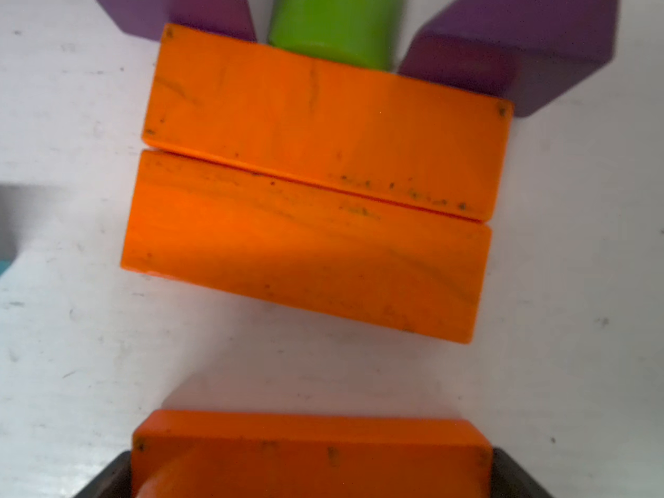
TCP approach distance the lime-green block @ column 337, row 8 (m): 0.042
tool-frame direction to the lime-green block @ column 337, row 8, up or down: up
